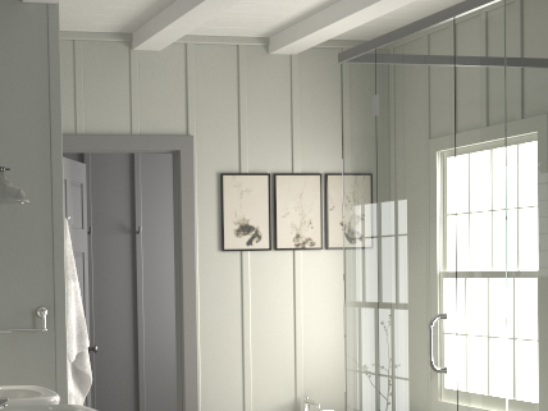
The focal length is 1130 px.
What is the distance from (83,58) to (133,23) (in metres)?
0.36

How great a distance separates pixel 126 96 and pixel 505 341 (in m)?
3.18

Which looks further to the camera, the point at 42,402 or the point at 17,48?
the point at 17,48

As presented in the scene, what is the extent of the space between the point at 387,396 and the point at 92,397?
3384 millimetres

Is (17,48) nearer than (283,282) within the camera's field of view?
Yes

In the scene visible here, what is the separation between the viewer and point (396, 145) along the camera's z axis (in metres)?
4.81

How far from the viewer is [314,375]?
6974 mm

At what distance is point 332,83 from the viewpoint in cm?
713

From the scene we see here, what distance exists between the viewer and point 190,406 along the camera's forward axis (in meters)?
6.62

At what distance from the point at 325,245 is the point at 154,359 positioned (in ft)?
5.44

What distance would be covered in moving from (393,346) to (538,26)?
4.56 feet

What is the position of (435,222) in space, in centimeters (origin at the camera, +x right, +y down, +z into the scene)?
(61, 7, 453)

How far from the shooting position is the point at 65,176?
6.77 meters

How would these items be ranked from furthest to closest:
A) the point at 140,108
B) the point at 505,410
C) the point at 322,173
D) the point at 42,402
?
the point at 322,173 → the point at 140,108 → the point at 42,402 → the point at 505,410

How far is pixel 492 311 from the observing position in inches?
165

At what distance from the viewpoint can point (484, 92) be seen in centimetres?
426

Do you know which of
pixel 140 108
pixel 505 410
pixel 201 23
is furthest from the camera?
pixel 140 108

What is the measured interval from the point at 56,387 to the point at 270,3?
7.55 feet

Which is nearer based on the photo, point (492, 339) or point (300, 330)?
point (492, 339)

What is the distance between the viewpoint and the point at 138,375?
7.86m

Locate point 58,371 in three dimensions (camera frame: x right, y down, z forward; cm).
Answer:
(-102, 79, 530)

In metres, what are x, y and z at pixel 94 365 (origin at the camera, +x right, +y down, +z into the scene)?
(-1.23, 1.10, 7.73)

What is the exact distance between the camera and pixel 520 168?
416cm
